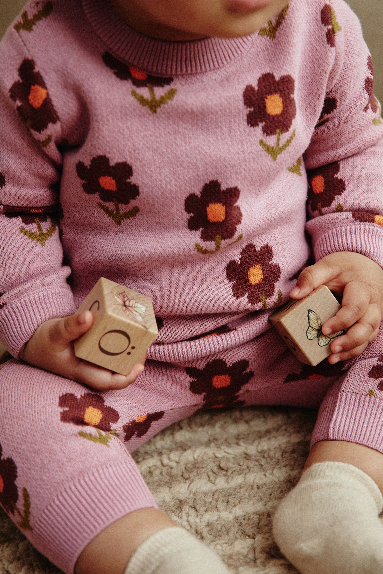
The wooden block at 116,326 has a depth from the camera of 19.4 inches.
